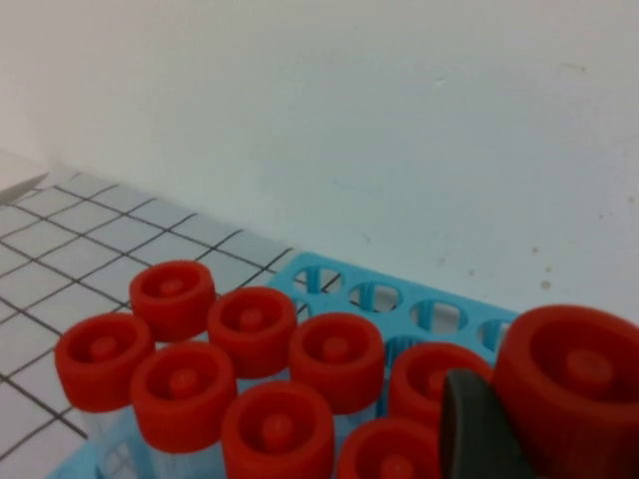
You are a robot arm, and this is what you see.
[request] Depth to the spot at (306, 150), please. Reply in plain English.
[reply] Roughly 31.9 cm.
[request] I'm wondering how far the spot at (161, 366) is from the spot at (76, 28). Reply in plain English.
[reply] Roughly 30.8 cm.
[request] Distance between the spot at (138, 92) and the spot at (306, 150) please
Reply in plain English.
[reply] ~13.2 cm
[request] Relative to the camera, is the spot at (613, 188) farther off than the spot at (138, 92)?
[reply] no
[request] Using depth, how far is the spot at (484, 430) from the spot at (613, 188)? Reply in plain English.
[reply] My estimate is 18.6 cm.
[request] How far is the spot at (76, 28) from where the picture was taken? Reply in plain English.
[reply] It's about 39.2 cm away.
